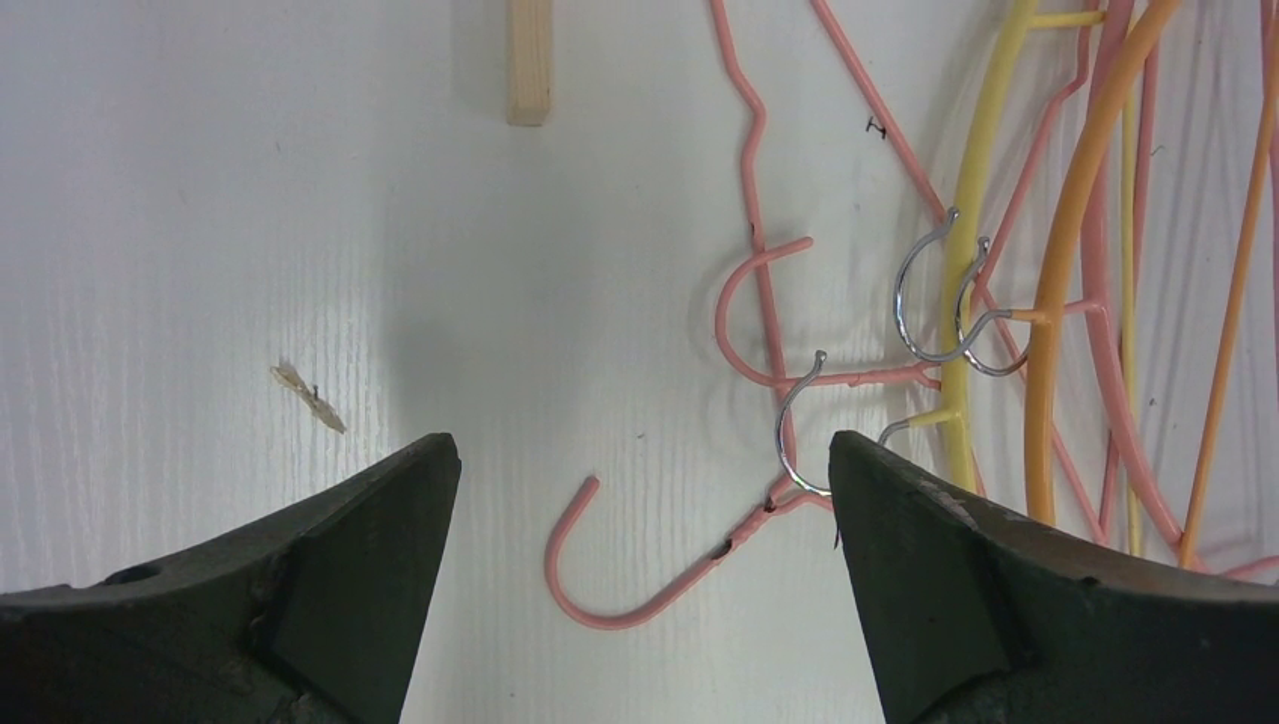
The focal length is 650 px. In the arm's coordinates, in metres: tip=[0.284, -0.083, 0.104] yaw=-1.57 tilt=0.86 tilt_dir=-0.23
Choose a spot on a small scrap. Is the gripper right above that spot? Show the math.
Small scrap: at (308, 395)
Spot straight below the gripper: (576, 401)
Gap right in the image ≈ -0.091 m
Gap up in the image ≈ 0.005 m
Image right, in the arm's axes = (cos(yaw), sin(yaw)) = (cos(-1.57), sin(-1.57)) = (0.001, -1.000)
Image up, in the arm's axes = (-sin(yaw), cos(yaw)) = (1.000, 0.001)
Move = gap right × image right + gap up × image up = -0.091 × (0.001, -1.000) + 0.005 × (1.000, 0.001) = (0.005, 0.091) m
New position = tip + move = (0.284, -0.083) + (0.005, 0.091) = (0.289, 0.008) m
Distance to move = √(0.005² + 0.091²) = 0.091 m
Lined up (within 0.02 m)? 0.091 ≥ 0.02, so no
